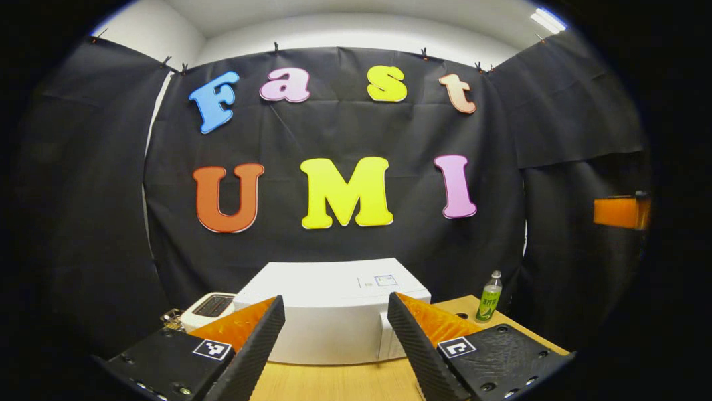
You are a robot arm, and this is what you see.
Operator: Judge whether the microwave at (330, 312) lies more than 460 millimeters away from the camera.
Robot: No.
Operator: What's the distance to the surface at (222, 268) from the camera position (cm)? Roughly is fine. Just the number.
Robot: 64
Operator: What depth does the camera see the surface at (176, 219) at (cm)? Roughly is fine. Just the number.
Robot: 61
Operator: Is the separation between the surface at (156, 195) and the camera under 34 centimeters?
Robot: No.
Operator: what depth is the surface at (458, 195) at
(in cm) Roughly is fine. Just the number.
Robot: 78
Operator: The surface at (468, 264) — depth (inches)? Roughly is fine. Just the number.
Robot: 30
